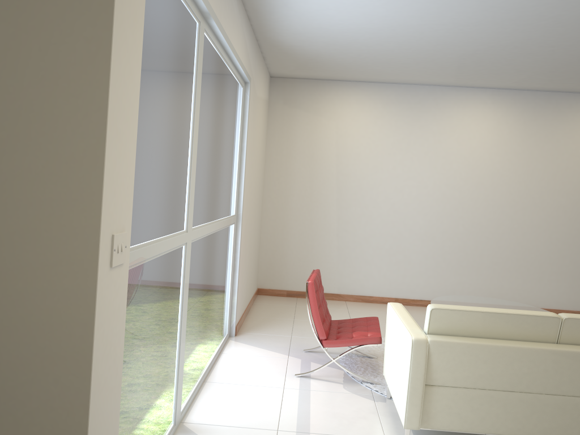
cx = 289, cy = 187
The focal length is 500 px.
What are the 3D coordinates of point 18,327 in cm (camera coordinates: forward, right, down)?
(151, -82, 42)

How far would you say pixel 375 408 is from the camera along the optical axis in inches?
145

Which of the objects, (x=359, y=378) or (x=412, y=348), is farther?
(x=359, y=378)

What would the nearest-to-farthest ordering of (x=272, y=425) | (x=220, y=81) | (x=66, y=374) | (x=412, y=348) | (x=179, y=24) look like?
1. (x=66, y=374)
2. (x=179, y=24)
3. (x=412, y=348)
4. (x=272, y=425)
5. (x=220, y=81)

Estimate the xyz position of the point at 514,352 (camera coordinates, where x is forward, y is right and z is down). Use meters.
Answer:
(2.94, 1.32, 0.96)

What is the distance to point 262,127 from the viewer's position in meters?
6.67

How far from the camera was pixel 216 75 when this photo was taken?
3.80 meters

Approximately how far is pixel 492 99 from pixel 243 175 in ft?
13.4

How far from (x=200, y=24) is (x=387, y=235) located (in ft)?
15.9

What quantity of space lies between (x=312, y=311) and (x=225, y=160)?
1503 millimetres

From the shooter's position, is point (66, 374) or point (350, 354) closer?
point (66, 374)

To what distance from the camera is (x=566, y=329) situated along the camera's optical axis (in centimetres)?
300

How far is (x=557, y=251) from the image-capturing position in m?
7.13

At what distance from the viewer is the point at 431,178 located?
7218mm

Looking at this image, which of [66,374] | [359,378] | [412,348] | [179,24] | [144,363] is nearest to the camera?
[66,374]

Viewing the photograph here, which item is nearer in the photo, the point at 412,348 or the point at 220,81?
the point at 412,348

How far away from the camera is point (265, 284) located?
732 cm

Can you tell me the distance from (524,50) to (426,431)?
3.99m

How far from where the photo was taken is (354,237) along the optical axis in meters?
7.26

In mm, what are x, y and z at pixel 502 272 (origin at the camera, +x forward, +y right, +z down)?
(7164, 3031, 1204)

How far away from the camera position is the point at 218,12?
343cm

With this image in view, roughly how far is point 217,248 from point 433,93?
440 cm

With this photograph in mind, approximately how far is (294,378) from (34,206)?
125 inches
